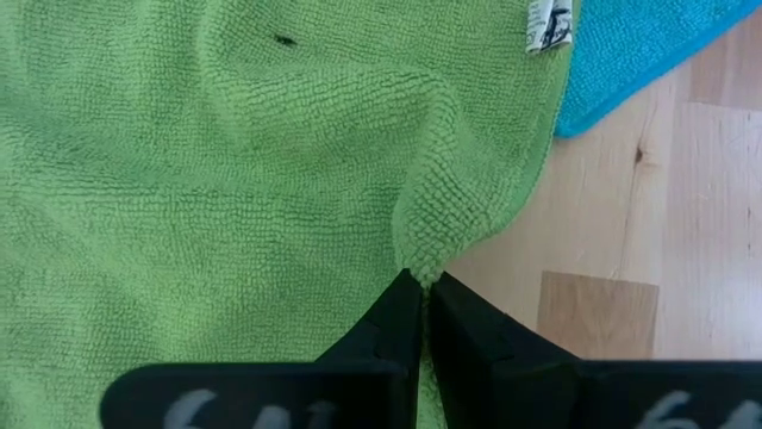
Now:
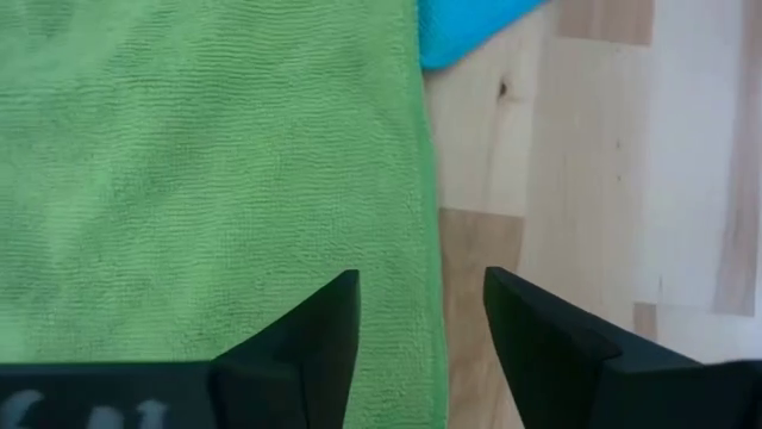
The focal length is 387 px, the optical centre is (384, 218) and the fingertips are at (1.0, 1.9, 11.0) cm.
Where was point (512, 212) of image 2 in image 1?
[647, 280]
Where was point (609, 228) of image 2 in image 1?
[740, 295]
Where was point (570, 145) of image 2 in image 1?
[704, 213]
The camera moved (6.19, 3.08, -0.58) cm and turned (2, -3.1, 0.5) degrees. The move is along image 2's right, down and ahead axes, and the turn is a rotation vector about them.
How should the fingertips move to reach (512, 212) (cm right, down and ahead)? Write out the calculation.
Match in image 1: (647, 280)
Lens distortion: small
Corrected for the turn = (647, 280) rotated by (-2, 3.1, -0.5) degrees = (681, 294)
Disparity in x = 681 - 512 = 169 px
Pixels from centre = 681 - 384 = 297 px
Depth = (focal length · move right - pixels from centre · move ahead) / disparity = (387 · 6.19 - 297 · (-0.58)) / 169 = (2395.53 - (-172.26)) / 169 = 2567.79 / 169 = 15.2 cm
Right of the camera = (x - centre x) · depth / focal length = (512 - 384) · 15.2 / 387 = 5.0 cm
Down from the camera = (y - centre y) · depth / focal length = (212 - 218) · 15.2 / 387 = -0.2 cm
Offset = (right, down, depth) - fingertips = (5.0, -0.2, 15.2) - (1.0, 1.9, 11.0) = (4.0, -2.1, 4.2) cm
Is that point where the fingertips would close? no
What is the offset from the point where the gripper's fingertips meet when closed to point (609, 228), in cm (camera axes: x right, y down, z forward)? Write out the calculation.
Match in image 1: (740, 295)
Lens distortion: small
Corrected for the turn = (740, 295) rotated by (-2, 3.1, -0.5) degrees = (785, 310)
Disparity in x = 785 - 609 = 176 px
Pixels from centre = 785 - 384 = 401 px
Depth = (focal length · move right - pixels from centre · move ahead) / disparity = (387 · 6.19 - 401 · (-0.58)) / 176 = (2395.53 - (-232.58)) / 176 = 2628.11 / 176 = 14.9 cm
Right of the camera = (x - centre x) · depth / focal length = (609 - 384) · 14.9 / 387 = 8.7 cm
Down from the camera = (y - centre y) · depth / focal length = (228 - 218) · 14.9 / 387 = 0.4 cm
Offset = (right, down, depth) - fingertips = (8.7, 0.4, 14.9) - (1.0, 1.9, 11.0) = (7.7, -1.5, 3.9) cm
Is that point where the fingertips would close? no
